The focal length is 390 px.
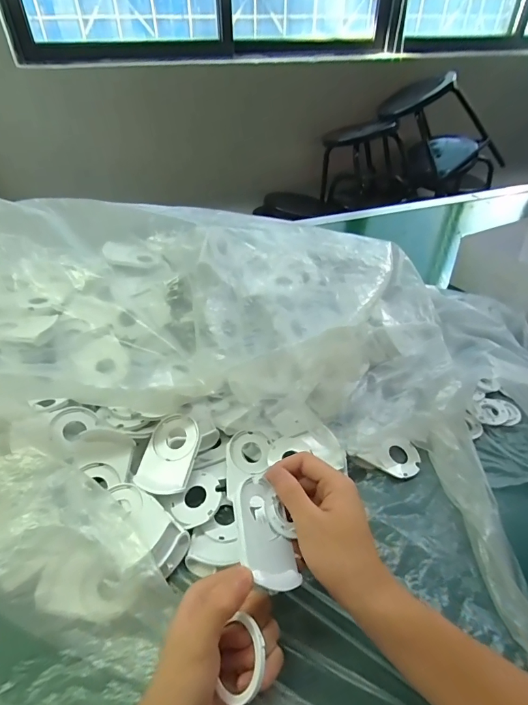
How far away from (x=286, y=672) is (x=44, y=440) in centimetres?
30.8

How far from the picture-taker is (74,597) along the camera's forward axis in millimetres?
340

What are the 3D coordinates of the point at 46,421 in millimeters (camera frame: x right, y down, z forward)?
(-229, 72, 408)

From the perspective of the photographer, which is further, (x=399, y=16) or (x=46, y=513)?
(x=399, y=16)

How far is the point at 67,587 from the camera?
342 mm

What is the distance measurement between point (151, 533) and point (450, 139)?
2167 mm

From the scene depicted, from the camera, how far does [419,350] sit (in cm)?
54.3

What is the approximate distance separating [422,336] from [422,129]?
1510 mm

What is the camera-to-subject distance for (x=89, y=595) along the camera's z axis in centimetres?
34.3

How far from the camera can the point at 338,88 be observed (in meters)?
1.826

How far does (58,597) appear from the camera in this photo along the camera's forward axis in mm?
336

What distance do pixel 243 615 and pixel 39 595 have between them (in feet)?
0.616

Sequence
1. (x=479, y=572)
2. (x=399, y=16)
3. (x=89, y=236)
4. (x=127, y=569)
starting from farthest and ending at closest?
1. (x=399, y=16)
2. (x=89, y=236)
3. (x=479, y=572)
4. (x=127, y=569)

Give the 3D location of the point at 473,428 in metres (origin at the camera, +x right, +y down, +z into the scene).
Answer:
(0.266, 0.097, 0.493)

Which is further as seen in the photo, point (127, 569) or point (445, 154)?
point (445, 154)

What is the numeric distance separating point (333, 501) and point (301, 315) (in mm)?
255

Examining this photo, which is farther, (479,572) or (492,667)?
(479,572)

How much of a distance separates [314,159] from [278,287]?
1.837 m

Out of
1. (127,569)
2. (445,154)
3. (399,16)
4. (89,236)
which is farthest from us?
(445,154)

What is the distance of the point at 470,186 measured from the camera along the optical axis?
6.664 feet

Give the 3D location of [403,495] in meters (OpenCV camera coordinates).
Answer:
(0.151, 0.155, 0.420)

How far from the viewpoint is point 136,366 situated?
481mm

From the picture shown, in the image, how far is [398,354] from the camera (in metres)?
0.498
